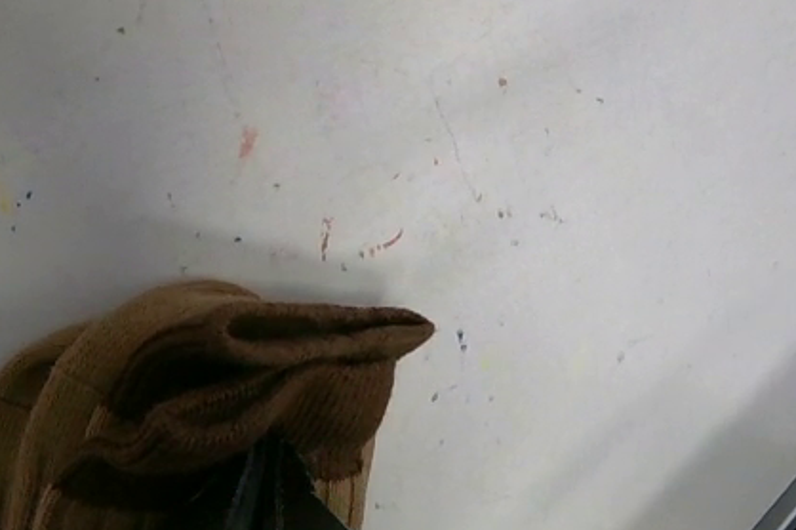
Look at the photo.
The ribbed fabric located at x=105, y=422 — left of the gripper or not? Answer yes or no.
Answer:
Yes.
